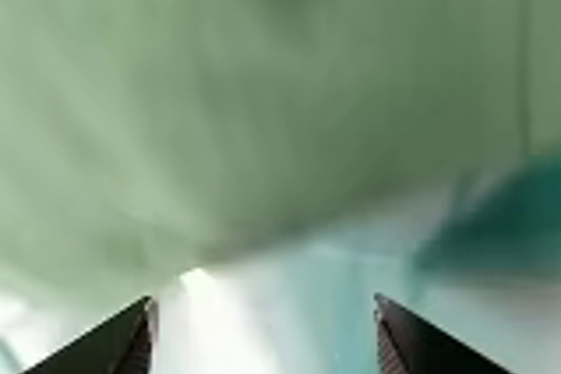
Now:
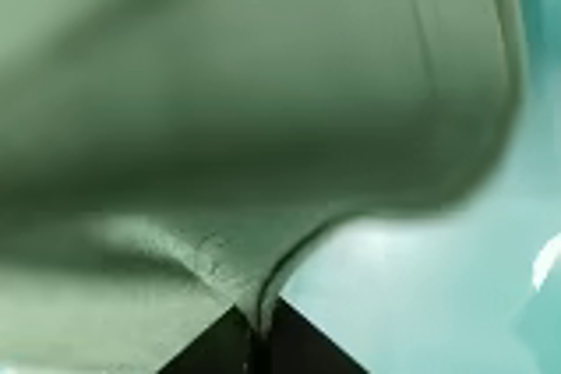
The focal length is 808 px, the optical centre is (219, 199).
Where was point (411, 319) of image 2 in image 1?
out of view
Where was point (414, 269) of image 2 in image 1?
out of view
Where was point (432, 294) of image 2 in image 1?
out of view
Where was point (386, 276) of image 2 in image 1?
out of view
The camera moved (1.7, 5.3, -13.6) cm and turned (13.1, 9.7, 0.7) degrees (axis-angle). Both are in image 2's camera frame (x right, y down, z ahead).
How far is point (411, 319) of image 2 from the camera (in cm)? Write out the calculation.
In image 1: out of view, so can't triangulate
Depth by eye ≈ 29.1 cm
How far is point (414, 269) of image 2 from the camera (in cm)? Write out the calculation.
In image 1: out of view, so can't triangulate
Depth by eye ≈ 28.3 cm
